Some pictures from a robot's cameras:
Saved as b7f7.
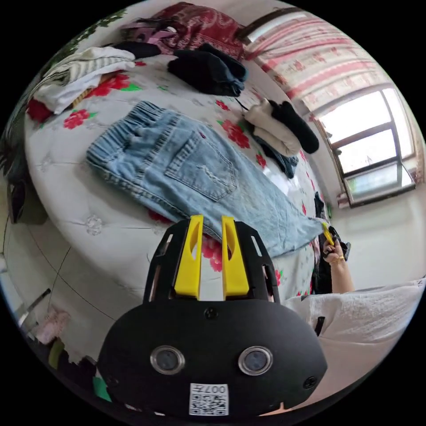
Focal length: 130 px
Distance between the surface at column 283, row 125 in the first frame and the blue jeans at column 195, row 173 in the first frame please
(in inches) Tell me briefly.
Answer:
Estimated: 16.8 inches.
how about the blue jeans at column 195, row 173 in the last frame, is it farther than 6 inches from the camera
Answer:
Yes
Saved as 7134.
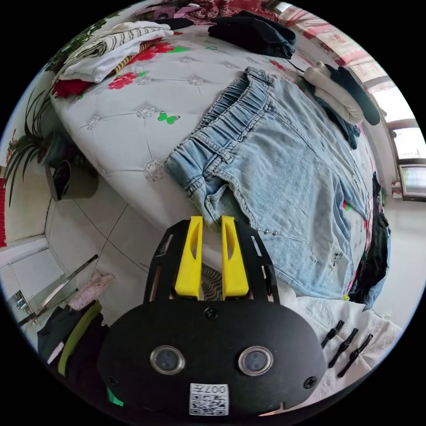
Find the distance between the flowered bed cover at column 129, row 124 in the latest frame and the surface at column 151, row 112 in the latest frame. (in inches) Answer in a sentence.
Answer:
I get 1.6 inches.
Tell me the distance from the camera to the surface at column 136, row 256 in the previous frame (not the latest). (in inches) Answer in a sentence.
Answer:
It's 6.3 inches away.
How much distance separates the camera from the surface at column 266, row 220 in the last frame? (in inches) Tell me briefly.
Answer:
6.9 inches, roughly.
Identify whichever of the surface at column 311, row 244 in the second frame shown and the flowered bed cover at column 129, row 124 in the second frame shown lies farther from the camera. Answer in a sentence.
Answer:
The surface at column 311, row 244 in the second frame shown lies farther out.
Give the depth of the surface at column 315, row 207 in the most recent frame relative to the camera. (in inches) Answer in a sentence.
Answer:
I'd estimate 8.1 inches.
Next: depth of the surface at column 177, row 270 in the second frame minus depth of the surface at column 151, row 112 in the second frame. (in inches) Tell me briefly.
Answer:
Close to -2.8 inches.
